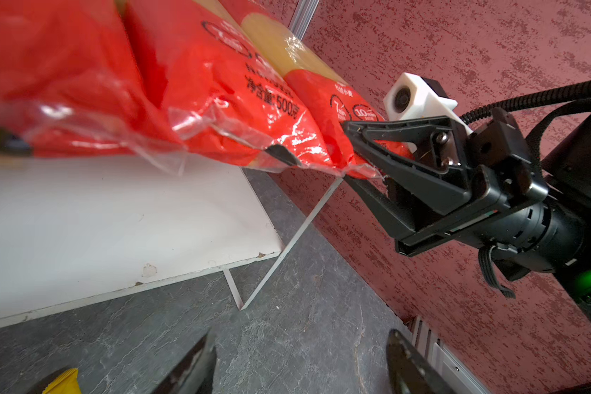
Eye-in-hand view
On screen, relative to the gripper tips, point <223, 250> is higher.
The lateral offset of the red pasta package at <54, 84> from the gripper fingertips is 5.1 cm to the left.
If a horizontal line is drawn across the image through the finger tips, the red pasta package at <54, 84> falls above it.
